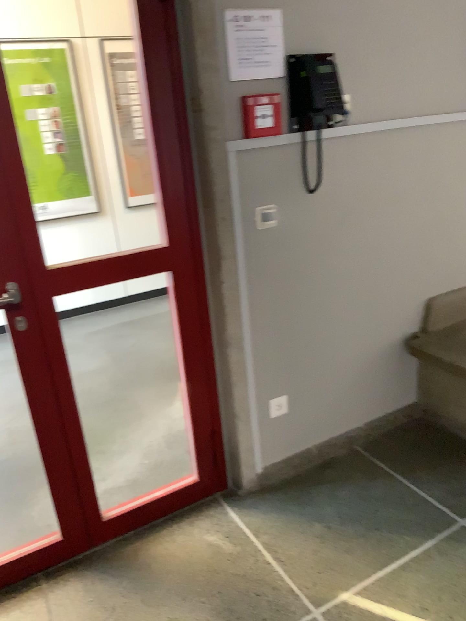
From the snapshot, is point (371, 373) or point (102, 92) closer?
point (371, 373)

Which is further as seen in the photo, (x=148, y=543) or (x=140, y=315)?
(x=140, y=315)

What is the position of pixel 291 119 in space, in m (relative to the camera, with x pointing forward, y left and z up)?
(1.82, -0.20, 0.66)

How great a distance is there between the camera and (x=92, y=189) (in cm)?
425

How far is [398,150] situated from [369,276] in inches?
21.3

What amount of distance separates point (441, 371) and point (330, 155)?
1.11 m

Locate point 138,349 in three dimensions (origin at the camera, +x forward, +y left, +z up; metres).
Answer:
(3.74, 0.69, -0.29)

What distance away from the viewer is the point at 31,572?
1.90 metres

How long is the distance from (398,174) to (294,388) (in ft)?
3.33

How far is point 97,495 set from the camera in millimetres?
2240

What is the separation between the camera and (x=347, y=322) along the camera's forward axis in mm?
2297

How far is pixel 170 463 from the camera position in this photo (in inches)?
97.1

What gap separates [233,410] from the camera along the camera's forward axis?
6.82 feet

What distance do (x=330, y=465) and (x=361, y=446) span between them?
0.21m

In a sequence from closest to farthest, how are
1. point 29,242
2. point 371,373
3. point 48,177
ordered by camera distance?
point 29,242 → point 371,373 → point 48,177

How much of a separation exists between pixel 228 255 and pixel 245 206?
0.19 meters

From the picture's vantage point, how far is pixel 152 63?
1626 mm

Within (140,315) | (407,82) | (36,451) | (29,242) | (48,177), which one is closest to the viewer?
(29,242)

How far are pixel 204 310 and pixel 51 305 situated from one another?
552 mm

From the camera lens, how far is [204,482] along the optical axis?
2.19m

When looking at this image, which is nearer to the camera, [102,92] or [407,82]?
[407,82]

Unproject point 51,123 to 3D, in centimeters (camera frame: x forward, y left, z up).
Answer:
(398, 140, 142)

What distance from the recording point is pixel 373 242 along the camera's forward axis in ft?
7.38
